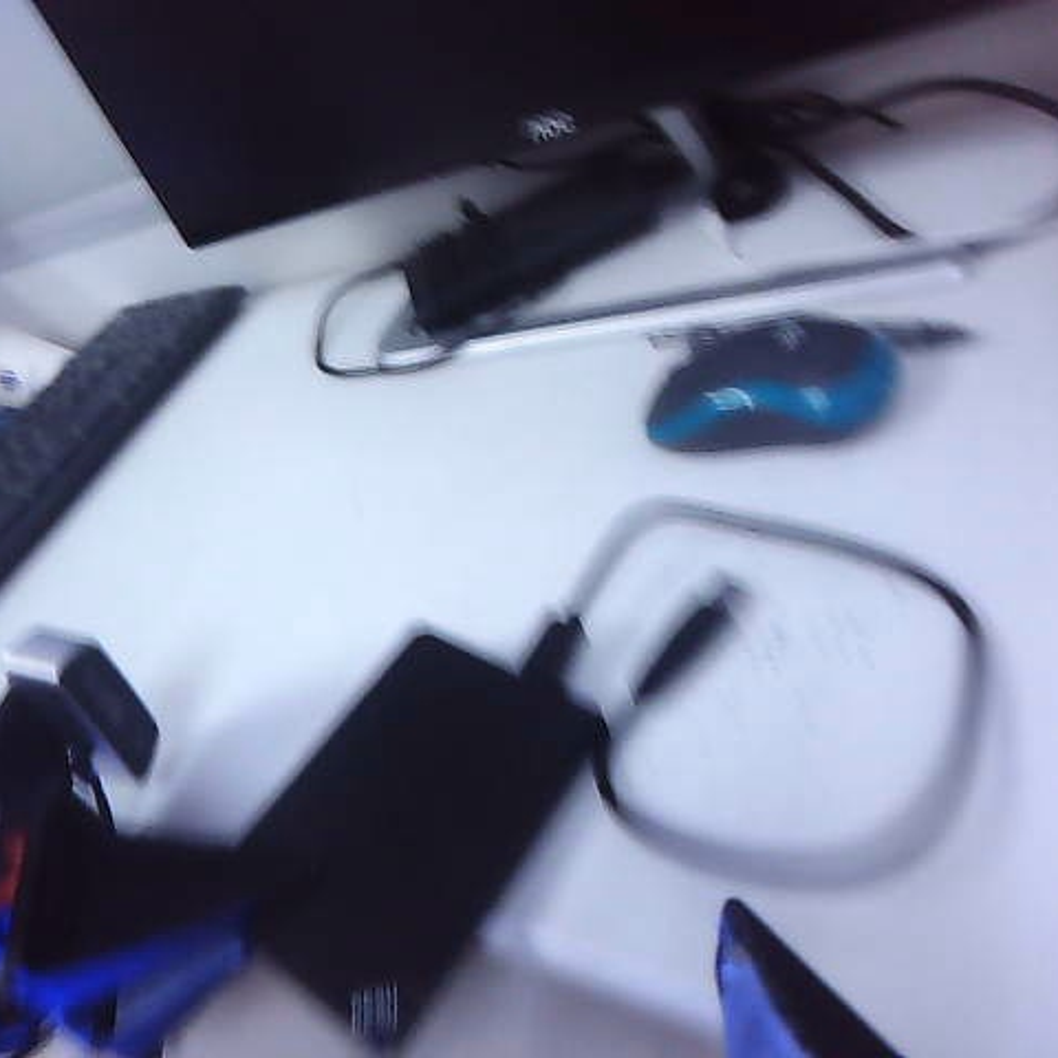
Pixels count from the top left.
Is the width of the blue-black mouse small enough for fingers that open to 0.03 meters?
no
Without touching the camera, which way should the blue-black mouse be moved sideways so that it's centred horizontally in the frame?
left
